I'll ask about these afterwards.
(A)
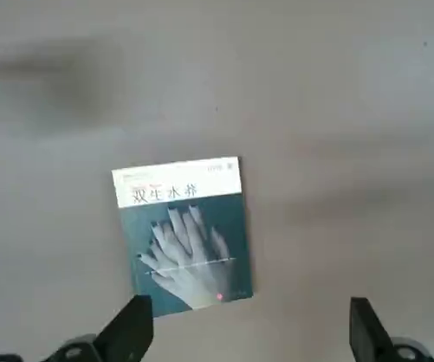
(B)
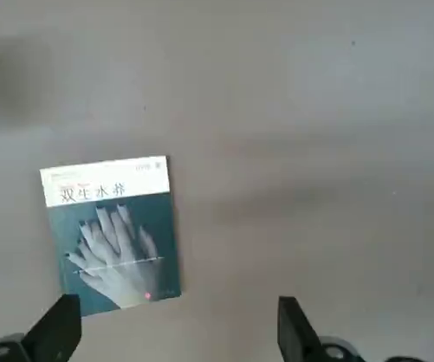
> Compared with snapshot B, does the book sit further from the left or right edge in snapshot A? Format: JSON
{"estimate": "left"}
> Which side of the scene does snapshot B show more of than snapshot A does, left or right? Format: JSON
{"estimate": "right"}
